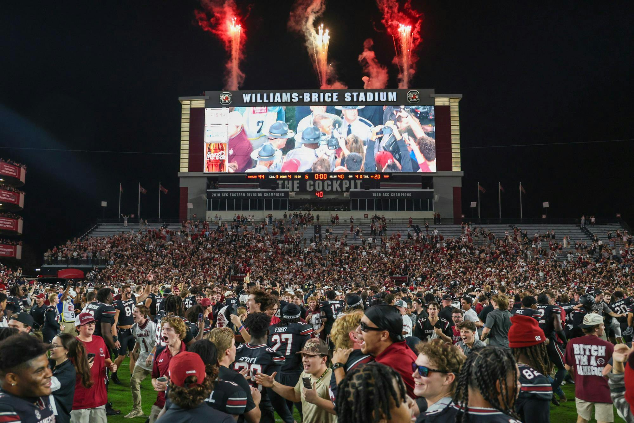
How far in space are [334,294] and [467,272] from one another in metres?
28.7

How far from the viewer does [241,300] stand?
11.1m

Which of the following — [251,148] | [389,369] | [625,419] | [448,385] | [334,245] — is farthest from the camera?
[251,148]

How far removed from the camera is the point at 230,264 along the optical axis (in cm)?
4016

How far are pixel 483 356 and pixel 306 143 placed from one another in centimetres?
4927

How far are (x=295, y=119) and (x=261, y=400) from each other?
4747 cm

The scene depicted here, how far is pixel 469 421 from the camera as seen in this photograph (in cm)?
278

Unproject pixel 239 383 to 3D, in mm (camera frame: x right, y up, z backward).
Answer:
(-634, -1397, -4387)

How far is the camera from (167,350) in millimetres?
5977

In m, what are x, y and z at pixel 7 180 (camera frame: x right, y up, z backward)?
(-28.54, 2.86, -49.66)

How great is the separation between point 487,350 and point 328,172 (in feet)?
158

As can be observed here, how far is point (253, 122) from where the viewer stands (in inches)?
2045

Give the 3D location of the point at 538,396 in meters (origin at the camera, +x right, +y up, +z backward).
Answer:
(1.91, -1.60, -4.65)

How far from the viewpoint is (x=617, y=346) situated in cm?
450

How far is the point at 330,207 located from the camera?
52.8 m

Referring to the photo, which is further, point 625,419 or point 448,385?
point 625,419

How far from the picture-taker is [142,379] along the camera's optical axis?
8.71 meters

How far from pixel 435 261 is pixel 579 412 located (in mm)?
34140

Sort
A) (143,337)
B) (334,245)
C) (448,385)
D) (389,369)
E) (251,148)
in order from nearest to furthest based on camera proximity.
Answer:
1. (389,369)
2. (448,385)
3. (143,337)
4. (334,245)
5. (251,148)

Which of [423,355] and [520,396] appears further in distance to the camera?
[520,396]

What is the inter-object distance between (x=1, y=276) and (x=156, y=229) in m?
16.1

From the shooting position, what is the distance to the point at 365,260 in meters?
40.0

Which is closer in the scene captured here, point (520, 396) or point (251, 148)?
point (520, 396)
